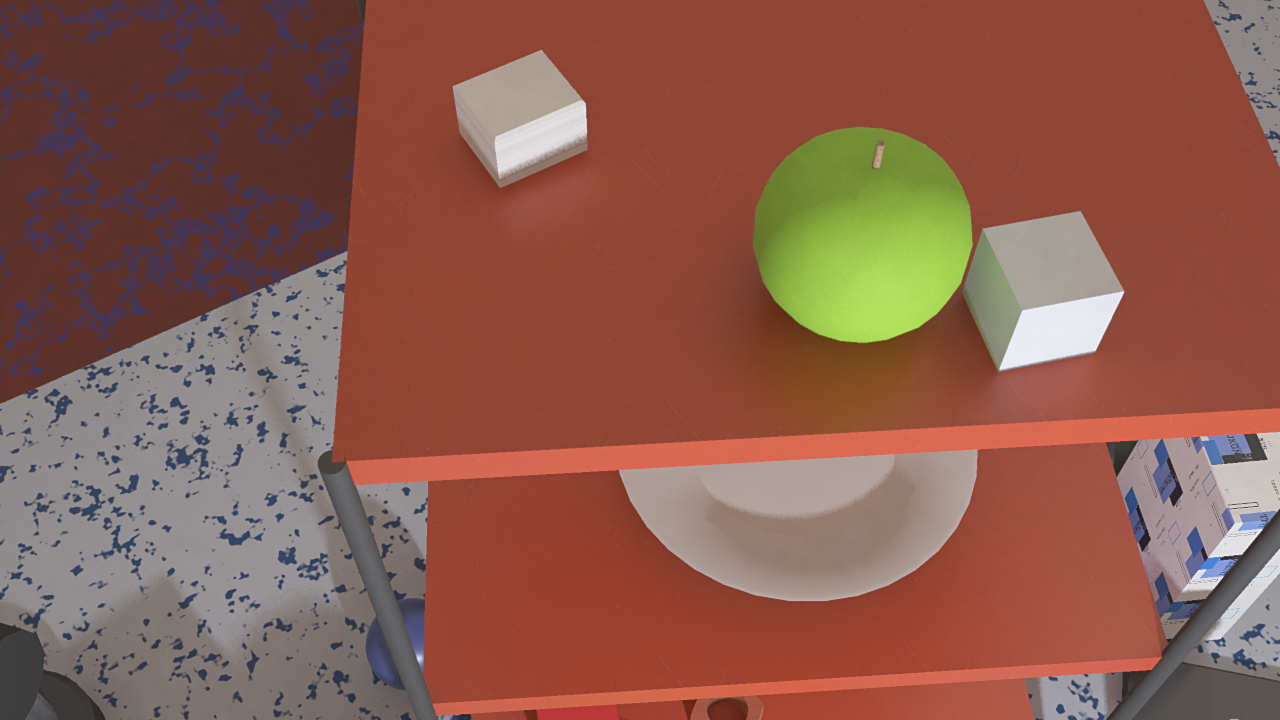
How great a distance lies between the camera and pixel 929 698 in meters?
0.827

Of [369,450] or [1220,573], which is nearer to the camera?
[369,450]

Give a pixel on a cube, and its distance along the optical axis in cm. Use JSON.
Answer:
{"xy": [1041, 291], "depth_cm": 42.1}

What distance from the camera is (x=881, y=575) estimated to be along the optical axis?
62.3 cm

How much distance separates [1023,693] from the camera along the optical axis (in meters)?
0.828

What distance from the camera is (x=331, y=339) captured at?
3.281ft

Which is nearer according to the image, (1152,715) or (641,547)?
(641,547)

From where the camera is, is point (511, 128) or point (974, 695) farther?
point (974, 695)

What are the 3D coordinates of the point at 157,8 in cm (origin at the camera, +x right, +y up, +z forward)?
(-83.0, 60.5, 230.4)

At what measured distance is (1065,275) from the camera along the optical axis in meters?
0.425

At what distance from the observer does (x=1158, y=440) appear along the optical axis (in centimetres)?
80.5

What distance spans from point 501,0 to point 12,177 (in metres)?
1.792

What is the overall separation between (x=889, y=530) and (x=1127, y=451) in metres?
0.316

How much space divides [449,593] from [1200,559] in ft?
1.413

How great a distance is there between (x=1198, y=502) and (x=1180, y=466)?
2.7 centimetres

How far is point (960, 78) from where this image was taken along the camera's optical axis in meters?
0.524

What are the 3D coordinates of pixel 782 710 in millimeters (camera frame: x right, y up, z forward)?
(87, -215, 822)

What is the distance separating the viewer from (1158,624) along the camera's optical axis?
62.4 cm
